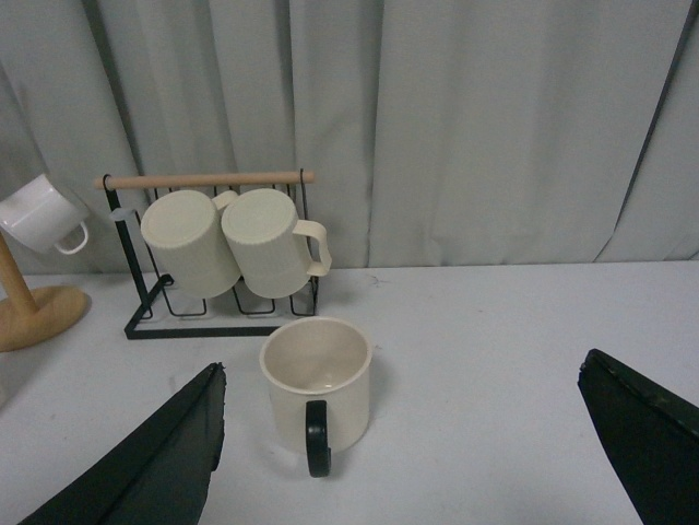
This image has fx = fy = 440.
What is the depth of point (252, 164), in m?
0.526
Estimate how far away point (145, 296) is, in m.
0.546
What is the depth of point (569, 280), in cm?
60.0
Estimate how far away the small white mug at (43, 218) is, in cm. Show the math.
Real size ≈ 9.4 cm
Edge pixels: (14, 194), (80, 248)
Apparent size = √((80 - 14)² + (248 - 194)²) = 85 px
Distance from the camera = focal length × real size / apparent size = 440 × 9.4 / 85 = 48.7 cm
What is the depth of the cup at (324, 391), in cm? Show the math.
Real size ≈ 11.8 cm
Edge pixels: (306, 319), (339, 450)
Apparent size = √((339 - 306)² + (450 - 319)²) = 135 px
Distance from the camera = focal length × real size / apparent size = 440 × 11.8 / 135 = 38.5 cm
